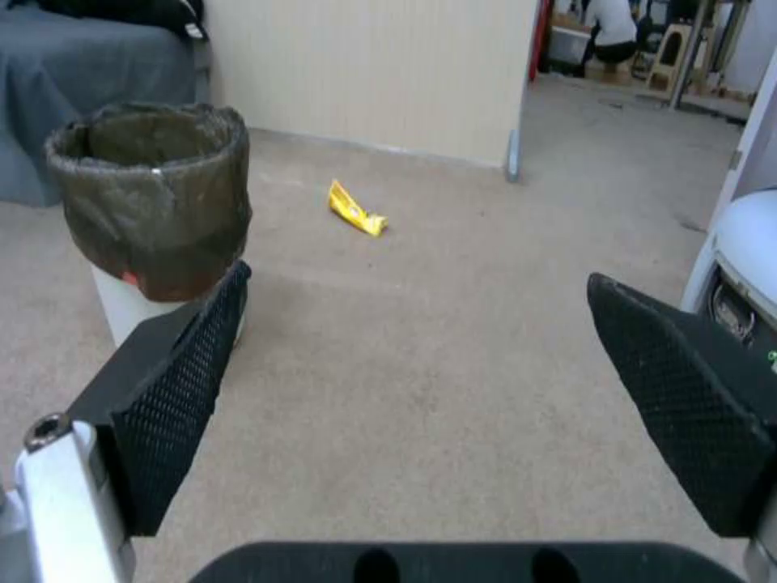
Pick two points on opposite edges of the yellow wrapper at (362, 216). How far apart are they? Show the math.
Physical size ≈ 18.1 cm
Endpoints: (328, 191), (382, 232)
Size in the image = √((382 − 328)² + (232 − 191)²) = 68 px
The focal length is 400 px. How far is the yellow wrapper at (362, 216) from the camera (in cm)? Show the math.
Distance from the camera = focal length × physical size / size in the image = 400 × 18.1 / 68 = 106.5 cm
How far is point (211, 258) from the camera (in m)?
0.550
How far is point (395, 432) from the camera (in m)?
0.565
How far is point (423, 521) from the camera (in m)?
0.473
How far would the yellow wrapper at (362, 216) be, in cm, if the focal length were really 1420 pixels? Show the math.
Distance from the camera = focal length × physical size / size in the image = 1420 × 18.1 / 68 = 378.0 cm
